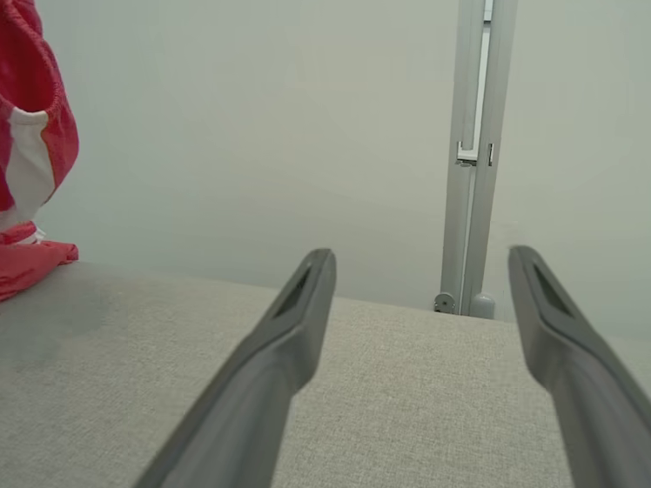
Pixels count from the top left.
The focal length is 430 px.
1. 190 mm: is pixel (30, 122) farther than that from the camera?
Yes.
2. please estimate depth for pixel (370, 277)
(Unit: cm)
78.0 cm.
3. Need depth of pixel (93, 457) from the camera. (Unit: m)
0.299 m.
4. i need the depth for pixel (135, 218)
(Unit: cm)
94.0 cm.
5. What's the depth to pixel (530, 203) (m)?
0.630 m.
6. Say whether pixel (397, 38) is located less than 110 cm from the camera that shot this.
Yes.
